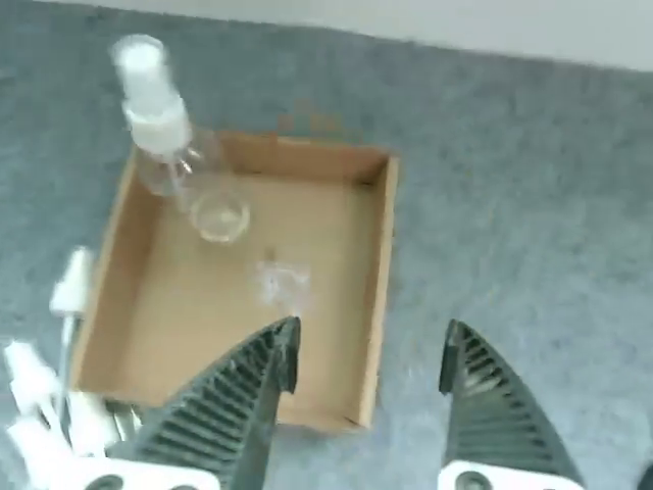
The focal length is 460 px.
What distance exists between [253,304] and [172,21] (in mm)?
223

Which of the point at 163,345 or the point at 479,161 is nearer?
the point at 163,345

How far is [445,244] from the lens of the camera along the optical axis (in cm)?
29.3

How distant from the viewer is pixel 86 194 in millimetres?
304

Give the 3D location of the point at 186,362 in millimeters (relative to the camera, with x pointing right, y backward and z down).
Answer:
(-89, -271, 69)

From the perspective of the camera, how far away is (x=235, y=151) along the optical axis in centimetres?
28.3

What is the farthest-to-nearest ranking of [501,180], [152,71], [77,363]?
[501,180] → [77,363] → [152,71]

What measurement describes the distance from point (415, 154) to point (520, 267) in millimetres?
100

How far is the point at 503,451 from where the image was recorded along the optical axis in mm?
81

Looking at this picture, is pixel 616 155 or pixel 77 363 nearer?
pixel 77 363

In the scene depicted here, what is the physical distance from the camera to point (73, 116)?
1.050ft

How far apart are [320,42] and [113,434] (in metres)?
0.28

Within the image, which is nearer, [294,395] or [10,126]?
[294,395]

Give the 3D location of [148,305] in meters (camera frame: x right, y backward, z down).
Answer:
(-0.116, -0.281, 0.037)

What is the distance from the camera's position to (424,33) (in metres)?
0.33

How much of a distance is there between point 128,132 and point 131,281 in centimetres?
11.0

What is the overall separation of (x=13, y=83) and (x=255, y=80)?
174 mm

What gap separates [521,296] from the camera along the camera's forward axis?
0.928 feet

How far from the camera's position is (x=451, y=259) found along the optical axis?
290mm

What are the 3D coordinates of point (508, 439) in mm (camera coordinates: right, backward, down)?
(31, -84, 35)

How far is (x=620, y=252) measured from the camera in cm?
29.0

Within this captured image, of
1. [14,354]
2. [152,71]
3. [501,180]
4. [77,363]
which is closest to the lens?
[152,71]

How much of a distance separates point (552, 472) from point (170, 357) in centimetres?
23.8
